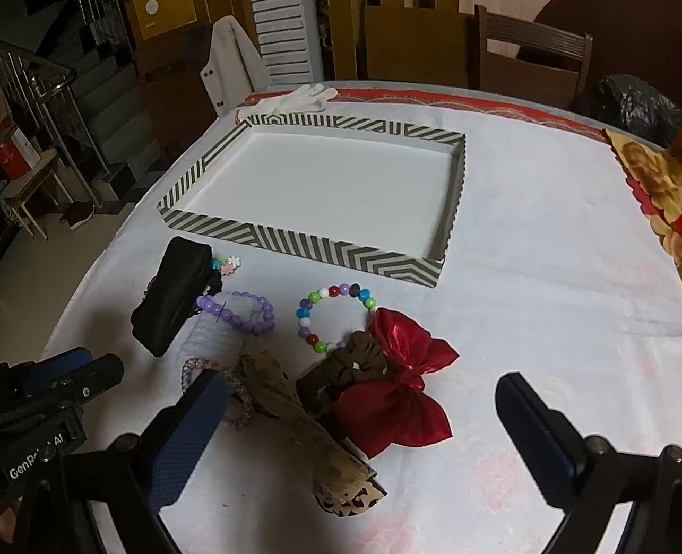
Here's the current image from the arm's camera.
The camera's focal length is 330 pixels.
1. How far from the camera would you say the spot at column 174, row 146 is in inches? Answer in a sentence.
The estimated depth of the spot at column 174, row 146 from the camera is 42.9 in.
2. Depth of the spot at column 427, row 278 from the viewer in inches? Answer in a sentence.
Measured from the camera, the spot at column 427, row 278 is 10.7 in away.
3. Which is farther from the spot the photo was taken from, the spot at column 274, row 292 or the spot at column 238, row 457? Answer in a sentence.
Seen from the camera, of the spot at column 274, row 292 and the spot at column 238, row 457 the further one is the spot at column 274, row 292.
4. So is the spot at column 575, row 308 further from the camera than 17 in, would you say? (Y/N)
N
5. Tell me the distance from the viewpoint to the spot at column 296, row 536. I need it in inches. Answer in a sentence.
The distance between the lens and the spot at column 296, row 536 is 6.7 in.
6. Tell me how far into the scene the spot at column 564, row 400 sits, measured from the camera. I need it in inches. Answer in a sentence.
From the viewpoint of this photo, the spot at column 564, row 400 is 8.0 in away.
